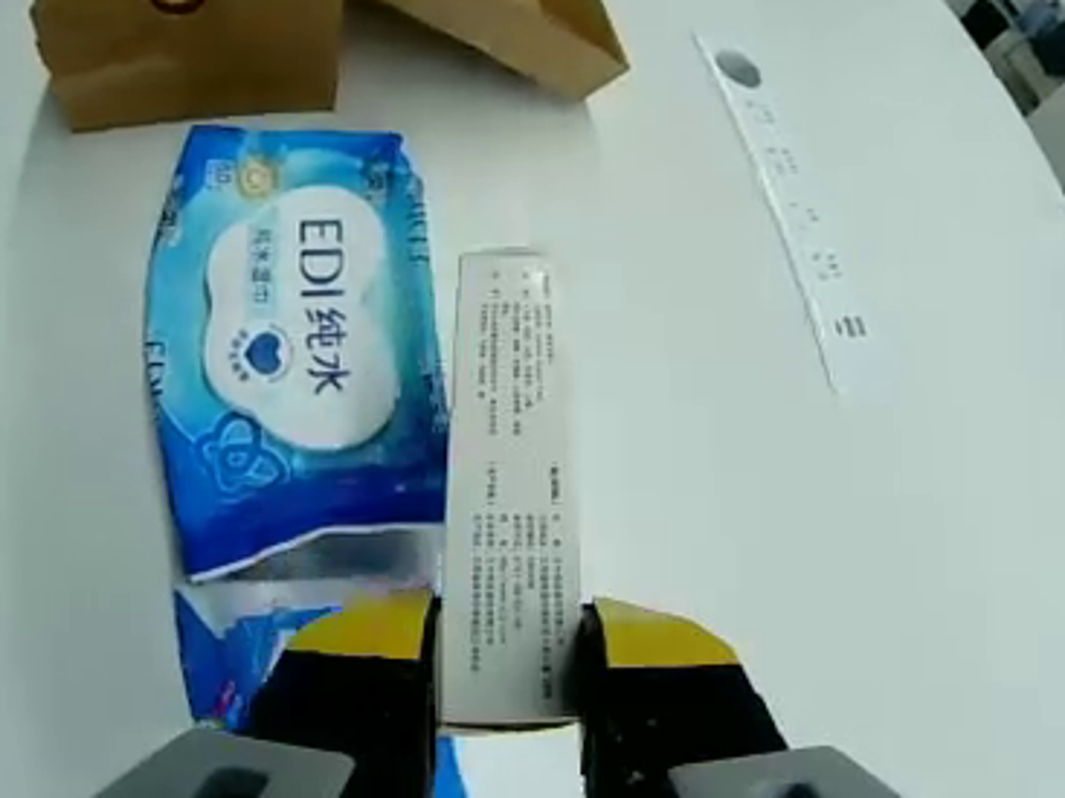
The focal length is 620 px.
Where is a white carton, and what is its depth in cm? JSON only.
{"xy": [512, 541], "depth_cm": 11.4}
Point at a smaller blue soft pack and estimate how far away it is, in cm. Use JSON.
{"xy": [291, 306], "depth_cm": 22.3}
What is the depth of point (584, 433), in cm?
27.2
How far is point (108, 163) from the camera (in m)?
0.263
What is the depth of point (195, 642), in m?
0.166
